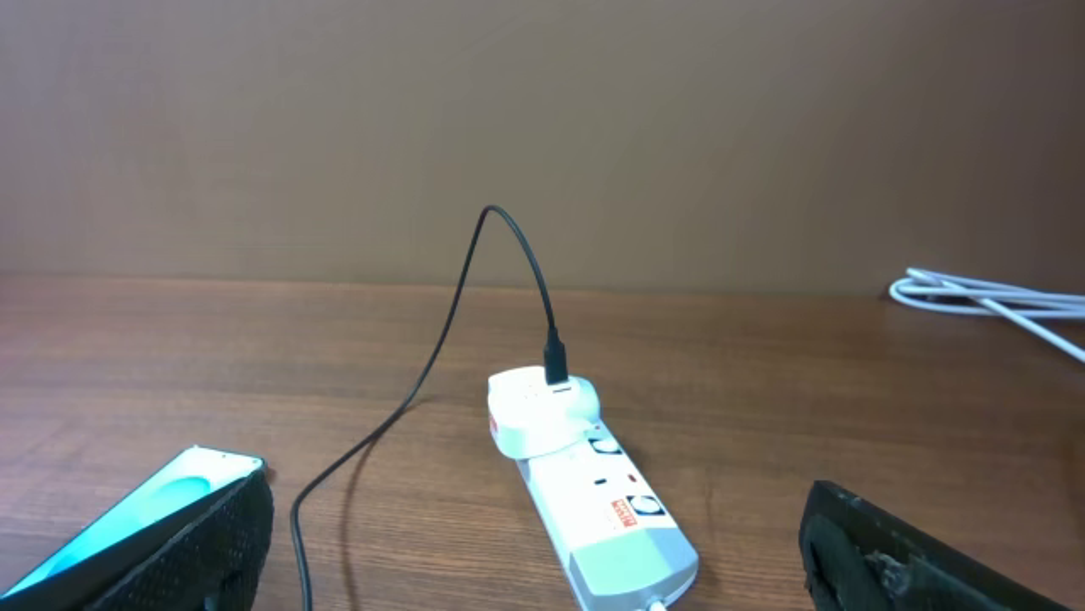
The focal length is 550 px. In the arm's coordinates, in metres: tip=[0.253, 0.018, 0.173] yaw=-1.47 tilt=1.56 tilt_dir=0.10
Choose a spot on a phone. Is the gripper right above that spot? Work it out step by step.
Phone: pixel (205, 469)
Going straight down, the gripper lands: below the picture
Error right in the picture ≈ -0.225 m
Error up in the picture ≈ 0.210 m
Picture right, in the arm's axes = (cos(yaw), sin(yaw)) = (cos(-1.47), sin(-1.47)) = (0.101, -0.995)
Picture up, in the arm's axes = (-sin(yaw), cos(yaw)) = (0.995, 0.101)
Move = error right × picture right + error up × picture up = -0.225 × (0.101, -0.995) + 0.210 × (0.995, 0.101) = (0.186, 0.245) m
Goal = tip + move = (0.253, 0.018) + (0.186, 0.245) = (0.439, 0.263) m
Length of the move = √(0.186² + 0.245²) = 0.308 m
Lined up (within 0.02 m)? 0.308 ≥ 0.02, so no
